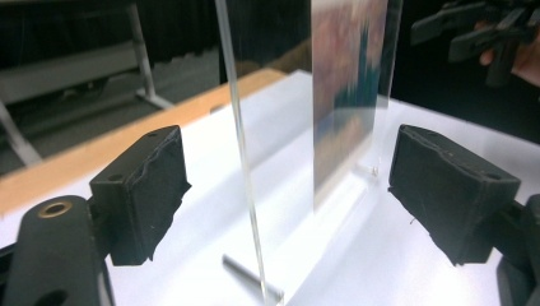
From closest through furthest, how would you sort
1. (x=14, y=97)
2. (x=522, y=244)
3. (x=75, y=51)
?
(x=522, y=244)
(x=14, y=97)
(x=75, y=51)

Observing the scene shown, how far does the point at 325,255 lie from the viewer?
282 mm

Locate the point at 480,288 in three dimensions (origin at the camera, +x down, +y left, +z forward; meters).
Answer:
(0.129, -0.201, 0.262)

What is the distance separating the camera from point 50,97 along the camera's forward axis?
1.724m

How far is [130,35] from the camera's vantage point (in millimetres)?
2031

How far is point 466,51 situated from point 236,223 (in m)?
0.307

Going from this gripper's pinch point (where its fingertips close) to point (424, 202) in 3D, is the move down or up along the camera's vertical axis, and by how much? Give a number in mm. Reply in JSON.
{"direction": "down", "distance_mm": 20}

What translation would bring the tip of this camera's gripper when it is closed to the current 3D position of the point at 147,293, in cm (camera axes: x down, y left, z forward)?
(12.7, 11.2, 13.1)

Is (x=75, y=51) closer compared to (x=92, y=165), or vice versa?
(x=92, y=165)

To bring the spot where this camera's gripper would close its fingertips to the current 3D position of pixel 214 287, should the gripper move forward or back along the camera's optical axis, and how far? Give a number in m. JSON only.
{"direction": "forward", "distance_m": 0.140}

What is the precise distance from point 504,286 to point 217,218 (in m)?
0.275

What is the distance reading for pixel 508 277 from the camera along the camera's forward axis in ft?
0.209

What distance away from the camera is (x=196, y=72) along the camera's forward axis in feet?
7.823

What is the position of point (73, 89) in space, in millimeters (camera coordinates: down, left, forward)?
(-429, 1335, 1859)

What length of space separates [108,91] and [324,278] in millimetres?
2175

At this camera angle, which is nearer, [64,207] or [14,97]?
[64,207]

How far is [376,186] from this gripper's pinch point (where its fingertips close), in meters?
0.301

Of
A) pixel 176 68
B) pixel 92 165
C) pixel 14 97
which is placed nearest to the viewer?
pixel 92 165

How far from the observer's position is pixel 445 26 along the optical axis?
1.132 ft

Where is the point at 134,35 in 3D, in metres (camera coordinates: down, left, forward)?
(-0.702, 0.808, 1.633)

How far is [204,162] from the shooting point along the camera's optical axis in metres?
0.389

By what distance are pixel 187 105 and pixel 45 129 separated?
1.487 meters

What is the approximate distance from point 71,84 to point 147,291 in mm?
1667

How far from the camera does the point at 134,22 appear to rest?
5.223 ft

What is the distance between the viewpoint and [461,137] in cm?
48.8

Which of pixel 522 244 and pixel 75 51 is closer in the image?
pixel 522 244

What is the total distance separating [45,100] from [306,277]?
208.1 cm
